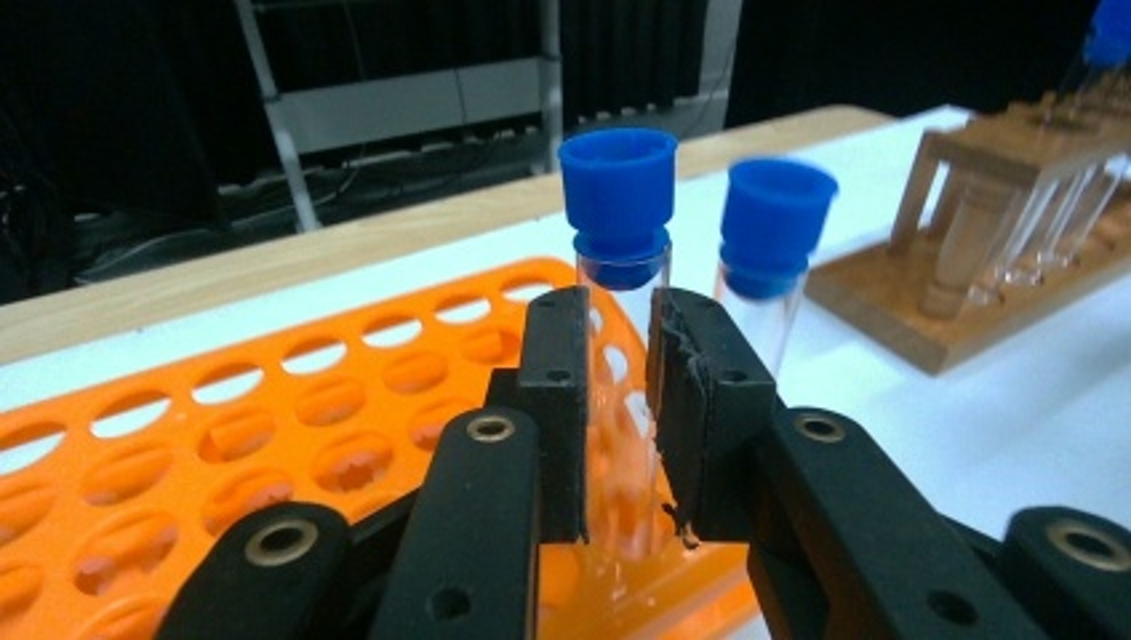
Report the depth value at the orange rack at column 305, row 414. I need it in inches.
That's 5.7 in.
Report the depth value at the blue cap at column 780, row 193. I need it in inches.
That's 3.3 in.
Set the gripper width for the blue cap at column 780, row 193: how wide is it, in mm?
Best guess: 14 mm.
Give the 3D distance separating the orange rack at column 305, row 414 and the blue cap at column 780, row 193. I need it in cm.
Around 12.3 cm.
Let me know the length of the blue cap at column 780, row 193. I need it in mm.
It comes to about 21 mm.
